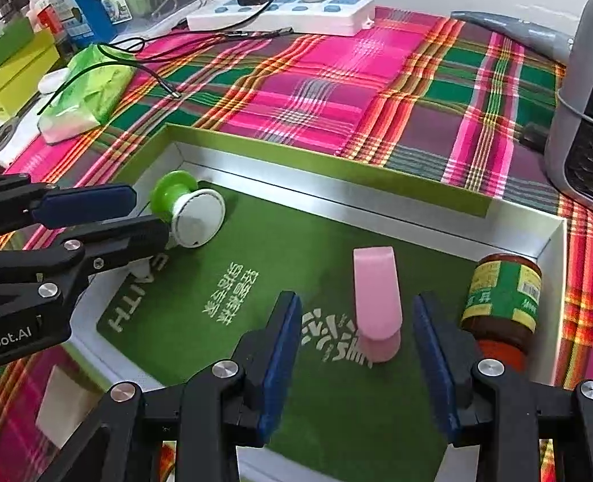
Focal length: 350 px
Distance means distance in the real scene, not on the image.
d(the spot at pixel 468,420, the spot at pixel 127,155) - 28.7 cm
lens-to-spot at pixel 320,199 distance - 19.4 cm
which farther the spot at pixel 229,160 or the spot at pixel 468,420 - the spot at pixel 229,160
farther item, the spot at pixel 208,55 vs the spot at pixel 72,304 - the spot at pixel 208,55
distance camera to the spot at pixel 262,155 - 19.0 cm
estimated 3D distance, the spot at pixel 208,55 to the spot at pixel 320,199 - 26.7 cm
